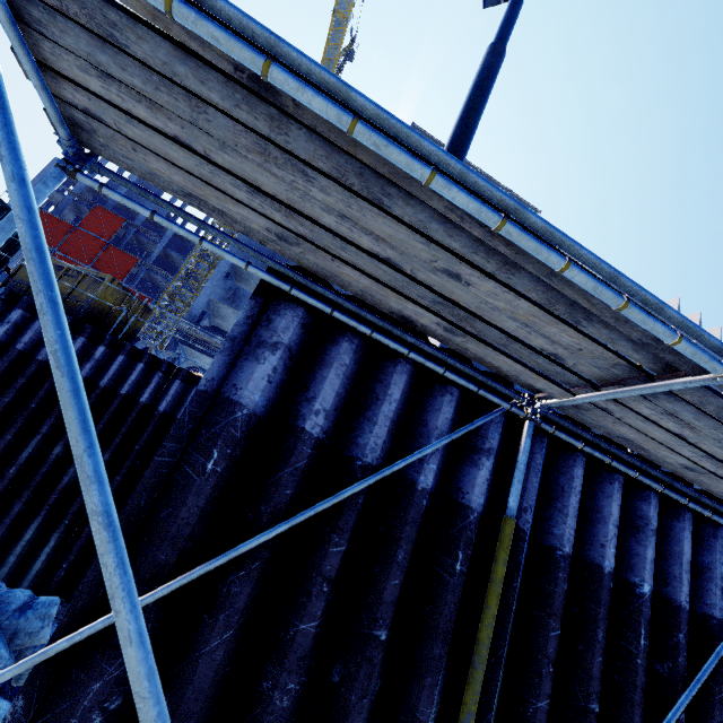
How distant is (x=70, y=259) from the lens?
43.4 meters

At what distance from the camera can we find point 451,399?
3.12 metres

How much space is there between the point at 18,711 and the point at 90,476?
2480mm

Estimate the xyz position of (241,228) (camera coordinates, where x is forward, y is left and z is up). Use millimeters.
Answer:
(2539, 845, 932)

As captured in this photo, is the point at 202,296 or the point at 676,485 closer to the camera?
the point at 676,485

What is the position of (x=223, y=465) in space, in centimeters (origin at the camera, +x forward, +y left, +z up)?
(240, 92, -69)

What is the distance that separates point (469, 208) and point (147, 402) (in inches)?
398

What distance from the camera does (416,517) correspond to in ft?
9.08

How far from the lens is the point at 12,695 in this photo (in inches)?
215

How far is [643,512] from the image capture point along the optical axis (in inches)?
142

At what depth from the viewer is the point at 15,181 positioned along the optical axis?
2.87 feet

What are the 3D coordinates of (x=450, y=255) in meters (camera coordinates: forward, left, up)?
(2.02, -0.50, 0.59)

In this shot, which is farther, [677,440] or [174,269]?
[174,269]

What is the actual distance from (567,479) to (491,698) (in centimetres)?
183

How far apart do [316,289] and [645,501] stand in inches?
152

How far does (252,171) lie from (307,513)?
2.14 m

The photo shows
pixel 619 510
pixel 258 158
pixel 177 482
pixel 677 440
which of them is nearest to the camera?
pixel 258 158

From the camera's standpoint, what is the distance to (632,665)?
3.14 meters

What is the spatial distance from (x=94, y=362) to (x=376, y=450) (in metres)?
9.43

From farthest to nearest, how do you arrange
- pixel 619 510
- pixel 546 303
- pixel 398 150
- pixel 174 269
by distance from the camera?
1. pixel 174 269
2. pixel 619 510
3. pixel 546 303
4. pixel 398 150

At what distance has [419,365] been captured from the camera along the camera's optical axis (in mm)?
3221

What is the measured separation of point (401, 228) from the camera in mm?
1972

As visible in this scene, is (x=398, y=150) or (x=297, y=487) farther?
(x=297, y=487)
